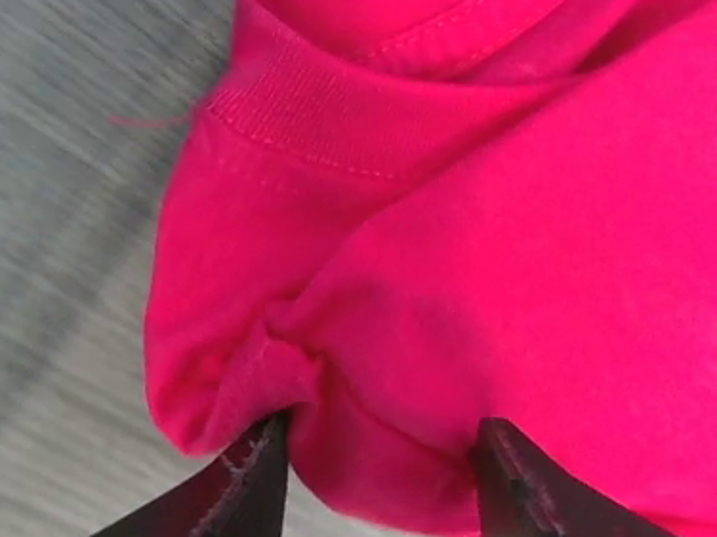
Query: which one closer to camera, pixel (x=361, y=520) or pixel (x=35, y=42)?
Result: Pixel (x=35, y=42).
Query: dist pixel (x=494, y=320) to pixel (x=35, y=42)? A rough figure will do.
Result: 10 cm.
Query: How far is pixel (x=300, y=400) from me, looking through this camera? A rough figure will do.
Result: 14 cm.
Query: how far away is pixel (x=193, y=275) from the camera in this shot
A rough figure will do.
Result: 14 cm.
